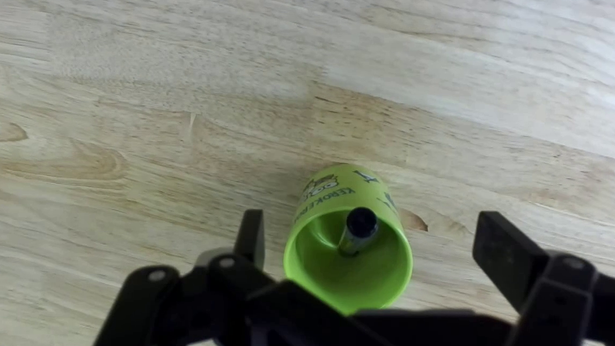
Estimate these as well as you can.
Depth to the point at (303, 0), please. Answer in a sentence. The point at (303, 0) sits 299 mm from the camera.
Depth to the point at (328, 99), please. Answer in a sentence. The point at (328, 99) sits 322 mm from the camera.
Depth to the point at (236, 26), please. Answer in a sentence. The point at (236, 26) sits 309 mm from the camera.
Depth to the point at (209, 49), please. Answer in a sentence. The point at (209, 49) sits 316 mm from the camera.
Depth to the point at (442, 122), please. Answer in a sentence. The point at (442, 122) sits 321 mm from the camera.
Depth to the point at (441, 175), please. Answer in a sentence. The point at (441, 175) sits 335 mm from the camera.
